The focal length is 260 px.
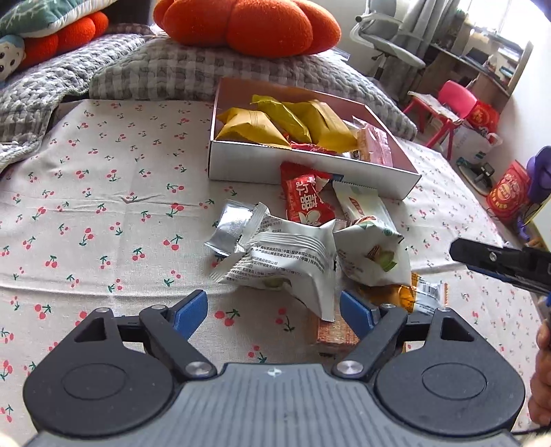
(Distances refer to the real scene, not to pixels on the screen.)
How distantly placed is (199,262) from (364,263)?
0.424 ft

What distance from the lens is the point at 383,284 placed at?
0.592 ft

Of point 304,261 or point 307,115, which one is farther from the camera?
point 307,115

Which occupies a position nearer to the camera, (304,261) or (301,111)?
(304,261)

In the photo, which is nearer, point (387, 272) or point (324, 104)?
point (387, 272)

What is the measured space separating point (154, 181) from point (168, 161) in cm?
3.5

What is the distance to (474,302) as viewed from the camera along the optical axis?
232 mm

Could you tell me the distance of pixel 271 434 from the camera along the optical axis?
3.9cm

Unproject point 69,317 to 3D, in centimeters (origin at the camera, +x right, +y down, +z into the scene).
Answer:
(-15.1, 6.2, 13.8)

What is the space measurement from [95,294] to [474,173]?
198.2 centimetres

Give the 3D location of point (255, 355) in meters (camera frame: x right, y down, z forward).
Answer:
(-0.012, 0.083, 0.161)

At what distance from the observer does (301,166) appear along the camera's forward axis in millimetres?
245

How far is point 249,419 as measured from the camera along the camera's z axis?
0.043 meters

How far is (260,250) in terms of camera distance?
17.4 centimetres

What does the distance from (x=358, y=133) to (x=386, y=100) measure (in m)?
0.226

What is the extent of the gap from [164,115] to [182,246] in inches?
8.81

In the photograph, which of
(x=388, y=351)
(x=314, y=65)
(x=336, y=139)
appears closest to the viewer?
(x=388, y=351)

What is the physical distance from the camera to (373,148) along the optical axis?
28.7 centimetres

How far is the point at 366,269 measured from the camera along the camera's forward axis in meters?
0.191

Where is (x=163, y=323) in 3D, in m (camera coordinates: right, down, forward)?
(-0.039, 0.032, 0.081)

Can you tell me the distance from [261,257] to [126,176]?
0.574 ft

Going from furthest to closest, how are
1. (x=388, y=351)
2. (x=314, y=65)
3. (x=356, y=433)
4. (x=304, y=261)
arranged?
1. (x=314, y=65)
2. (x=304, y=261)
3. (x=388, y=351)
4. (x=356, y=433)

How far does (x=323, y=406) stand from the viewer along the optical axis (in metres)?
0.046
